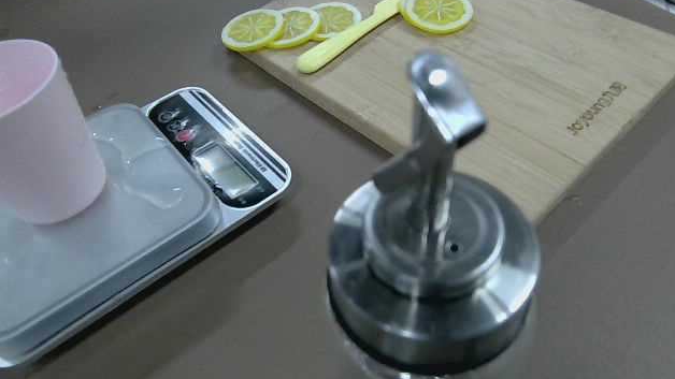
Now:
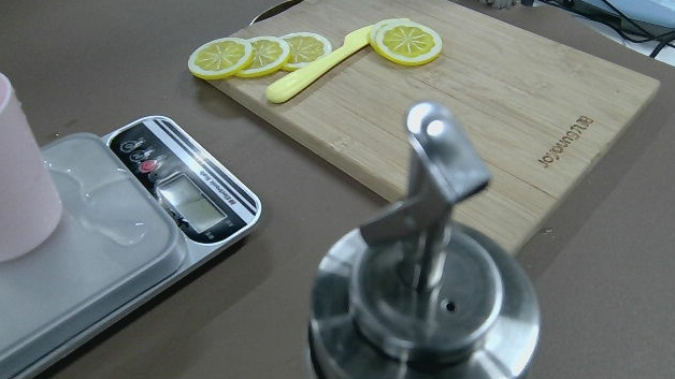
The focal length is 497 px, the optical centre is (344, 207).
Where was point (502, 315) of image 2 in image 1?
[503, 257]
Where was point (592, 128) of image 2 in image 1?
[625, 94]
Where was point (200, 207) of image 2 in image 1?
[233, 174]
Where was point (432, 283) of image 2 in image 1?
[438, 227]
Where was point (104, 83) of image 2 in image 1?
[142, 56]
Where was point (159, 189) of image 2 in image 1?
[195, 157]
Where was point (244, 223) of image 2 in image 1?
[275, 189]
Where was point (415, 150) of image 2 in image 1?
[417, 97]
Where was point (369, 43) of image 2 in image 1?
[399, 12]
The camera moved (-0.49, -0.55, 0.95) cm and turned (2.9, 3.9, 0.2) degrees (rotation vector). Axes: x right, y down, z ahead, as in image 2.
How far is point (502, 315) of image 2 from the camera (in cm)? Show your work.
Match in image 1: (503, 257)
Lens distortion: small
Without the rotation = (503, 257) rotated by (-2.9, -3.9, -0.2) degrees = (468, 281)
Shift in x = 468 - 502 = -34 px
Pixels from centre = 468 - 344 = 124 px
Depth = (focal length × move right - pixels from centre × move ahead) / shift = (497 × (-0.49) - 124 × 0.95) / (-34) = (-243.53 - 117.8) / (-34) = -361.33 / (-34) = 10.6 cm
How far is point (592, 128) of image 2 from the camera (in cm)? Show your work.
Match in image 1: (625, 94)
Lens distortion: small
Without the rotation = (625, 94) rotated by (-2.9, -3.9, -0.2) degrees = (579, 123)
Shift in x = 579 - 592 = -13 px
Pixels from centre = 579 - 344 = 235 px
Depth = (focal length × move right - pixels from centre × move ahead) / shift = (497 × (-0.49) - 235 × 0.95) / (-13) = (-243.53 - 223.25) / (-13) = -466.78 / (-13) = 35.9 cm
